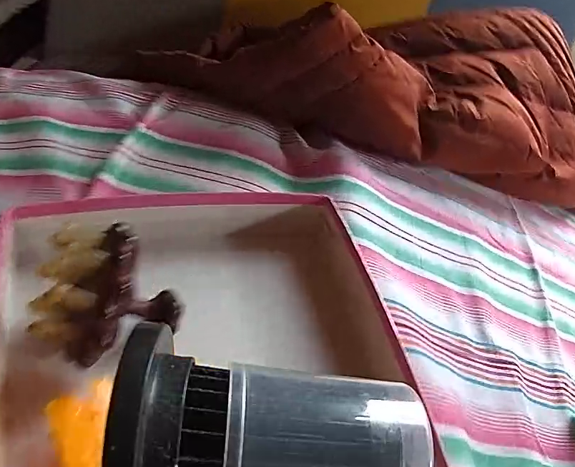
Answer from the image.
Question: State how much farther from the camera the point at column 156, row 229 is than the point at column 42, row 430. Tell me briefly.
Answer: Looks like 8.8 cm.

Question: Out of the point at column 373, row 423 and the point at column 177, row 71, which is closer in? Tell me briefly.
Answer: Should be the point at column 373, row 423.

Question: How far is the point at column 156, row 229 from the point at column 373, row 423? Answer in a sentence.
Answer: That's roughly 18.8 cm.

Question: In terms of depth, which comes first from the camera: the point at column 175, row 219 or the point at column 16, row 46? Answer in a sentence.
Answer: I'd say the point at column 175, row 219.

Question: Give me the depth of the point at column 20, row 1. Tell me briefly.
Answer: Depth: 64.4 cm.

